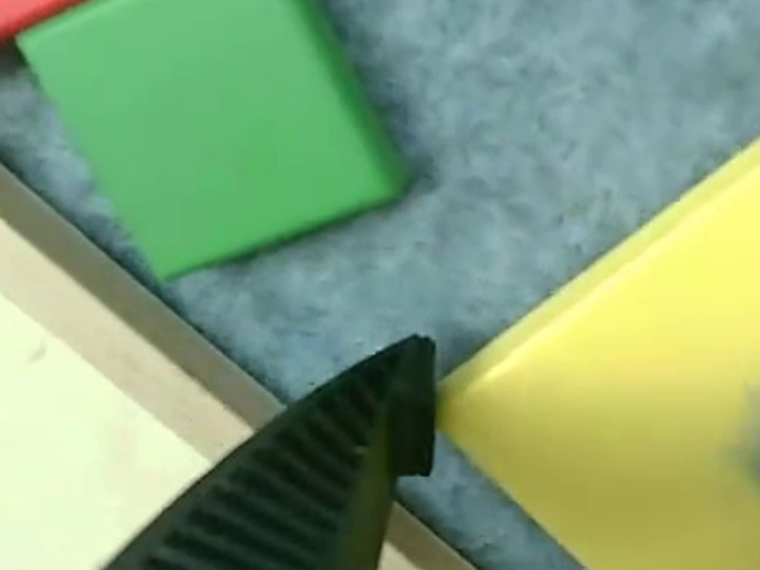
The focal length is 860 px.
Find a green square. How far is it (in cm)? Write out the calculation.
Pixel: (206, 92)
Opposite edges: (94, 172), (339, 50)
Span in the image = √((339 − 94)² + (172 − 50)²) = 274 px
Actual span ≈ 3.5 cm
Distance from the camera = focal length × actual span / span in the image = 860 × 3.5 / 274 = 11.0 cm
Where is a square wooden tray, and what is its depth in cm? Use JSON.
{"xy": [40, 407], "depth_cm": 13.3}
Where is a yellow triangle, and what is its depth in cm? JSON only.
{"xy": [608, 410], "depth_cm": 11.7}
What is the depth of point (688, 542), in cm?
12.5
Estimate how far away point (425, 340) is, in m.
0.120
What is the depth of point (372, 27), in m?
0.110
